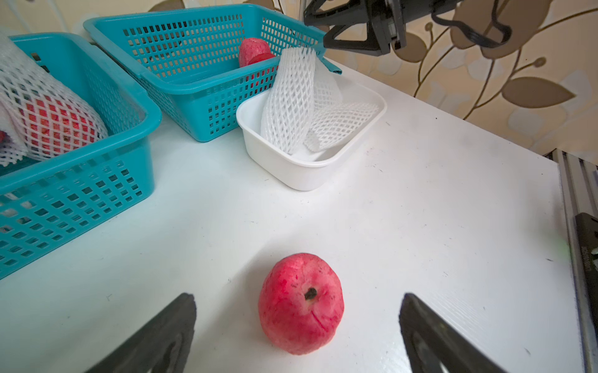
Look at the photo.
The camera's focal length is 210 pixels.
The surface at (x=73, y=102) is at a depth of 25.3 centimeters.
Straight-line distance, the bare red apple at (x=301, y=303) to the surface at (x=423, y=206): 24.9 centimeters.
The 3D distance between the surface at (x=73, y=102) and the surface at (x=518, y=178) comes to 69.4 centimeters.
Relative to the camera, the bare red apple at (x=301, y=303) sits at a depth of 14.9 centimeters.
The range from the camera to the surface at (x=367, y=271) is 23.9 centimeters.
